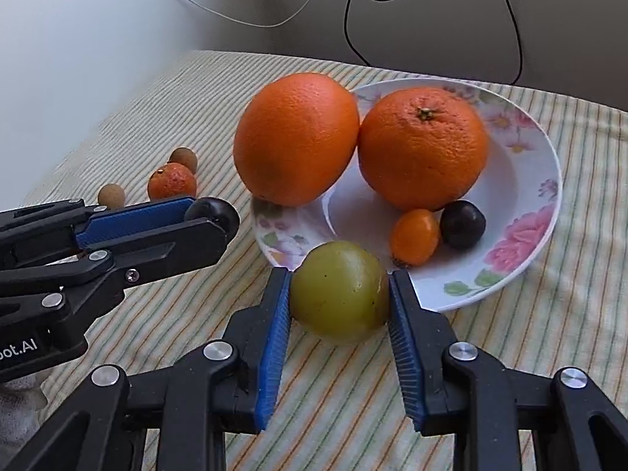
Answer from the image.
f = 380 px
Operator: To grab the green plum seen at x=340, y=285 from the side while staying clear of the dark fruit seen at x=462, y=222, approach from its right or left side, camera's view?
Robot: left
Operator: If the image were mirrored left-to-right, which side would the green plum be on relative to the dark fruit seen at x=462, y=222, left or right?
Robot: right
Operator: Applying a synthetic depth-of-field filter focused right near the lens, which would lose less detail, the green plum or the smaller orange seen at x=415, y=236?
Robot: the green plum
